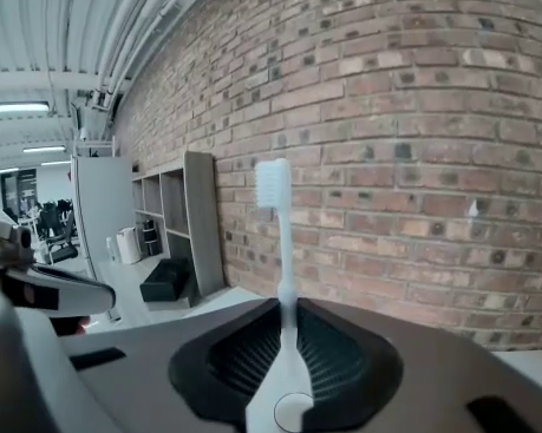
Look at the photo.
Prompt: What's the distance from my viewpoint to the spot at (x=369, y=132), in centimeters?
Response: 36.3 centimeters

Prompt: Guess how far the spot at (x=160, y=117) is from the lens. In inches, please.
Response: 41.2 inches

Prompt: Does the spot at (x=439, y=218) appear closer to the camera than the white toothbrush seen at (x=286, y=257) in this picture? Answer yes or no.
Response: no

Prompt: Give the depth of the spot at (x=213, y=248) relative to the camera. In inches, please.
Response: 29.6 inches

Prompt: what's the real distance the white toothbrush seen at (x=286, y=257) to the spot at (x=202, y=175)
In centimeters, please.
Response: 66.4 centimeters

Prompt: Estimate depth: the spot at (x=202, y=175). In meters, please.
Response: 0.682 meters

